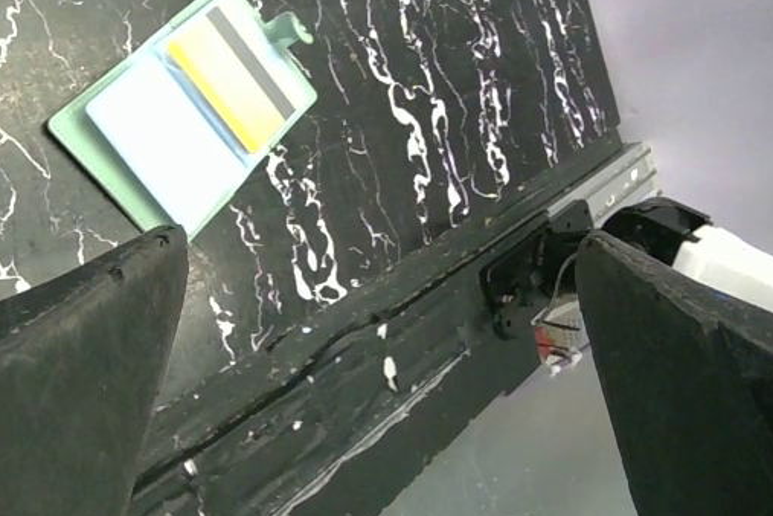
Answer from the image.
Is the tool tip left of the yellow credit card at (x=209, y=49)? No.
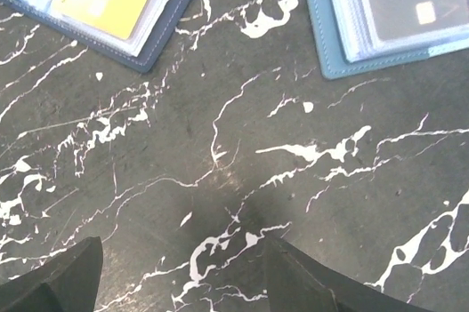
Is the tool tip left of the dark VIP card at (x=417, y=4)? Yes.
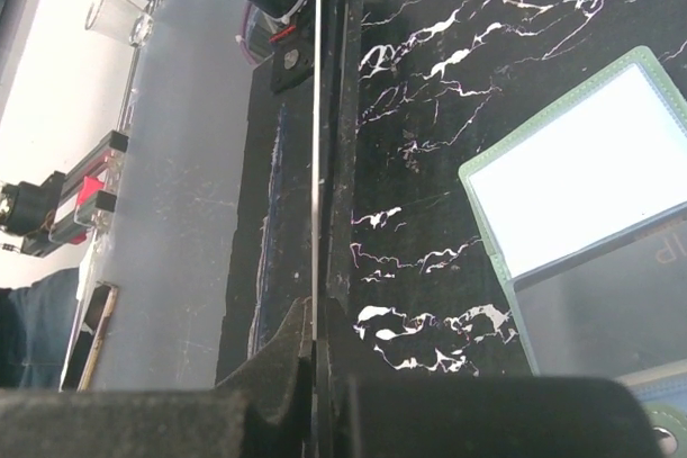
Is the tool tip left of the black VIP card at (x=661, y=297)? Yes.
